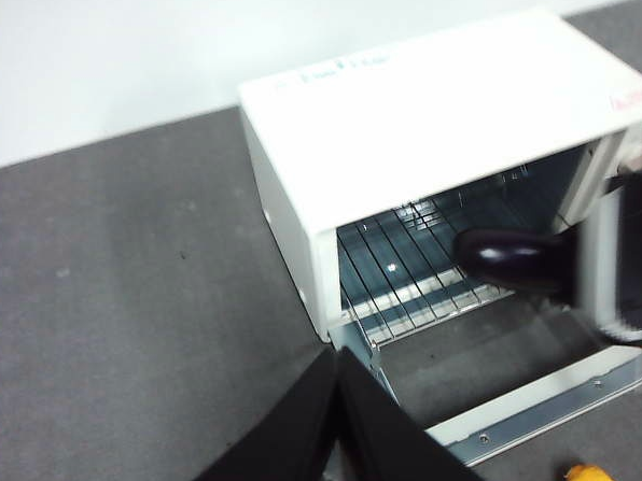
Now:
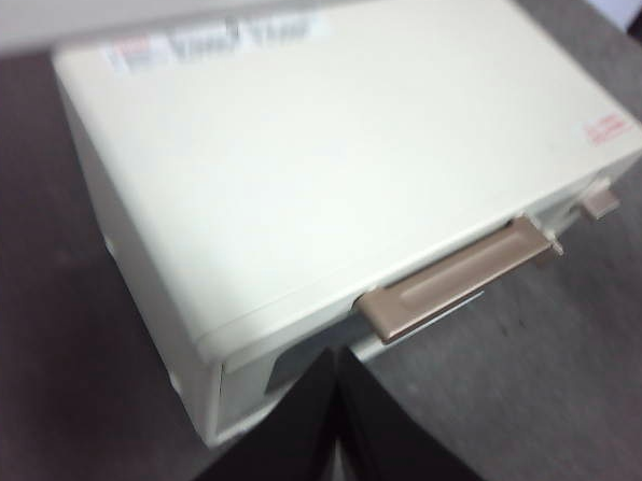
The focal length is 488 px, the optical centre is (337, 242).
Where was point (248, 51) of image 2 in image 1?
[349, 74]
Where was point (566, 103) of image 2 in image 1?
[596, 84]
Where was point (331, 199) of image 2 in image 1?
[391, 153]
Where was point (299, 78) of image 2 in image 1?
[381, 86]
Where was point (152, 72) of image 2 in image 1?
[290, 92]
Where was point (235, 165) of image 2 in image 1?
[333, 137]
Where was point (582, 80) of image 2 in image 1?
[617, 66]
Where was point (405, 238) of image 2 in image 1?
[439, 174]
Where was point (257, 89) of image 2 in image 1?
[352, 96]
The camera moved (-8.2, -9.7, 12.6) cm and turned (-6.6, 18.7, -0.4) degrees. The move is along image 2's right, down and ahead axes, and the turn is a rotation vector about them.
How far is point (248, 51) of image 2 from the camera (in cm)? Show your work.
Match in image 1: (349, 74)
Lens distortion: small
With the camera's turn undone = (349, 74) rotated by (6.6, -18.7, 0.4) degrees = (183, -3)
Parallax in x = 183 - 248 = -65 px
Pixels from centre = 183 - 337 = -154 px
Depth = (focal length · move right - pixels from centre · move ahead) / parallax = (488 · (-8.2) - (-154) · 12.6) / (-65) = (-4001.6 - (-1940.4)) / (-65) = -2061.2 / (-65) = 31.7 cm
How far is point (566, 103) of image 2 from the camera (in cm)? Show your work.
Match in image 1: (596, 84)
Lens distortion: small
With the camera's turn undone = (596, 84) rotated by (6.6, -18.7, 0.4) degrees = (424, 41)
Parallax in x = 424 - 566 = -142 px
Pixels from centre = 424 - 337 = 87 px
Depth = (focal length · move right - pixels from centre · move ahead) / parallax = (488 · (-8.2) - 87 · 12.6) / (-142) = (-4001.6 - 1096.2) / (-142) = -5097.8 / (-142) = 35.9 cm
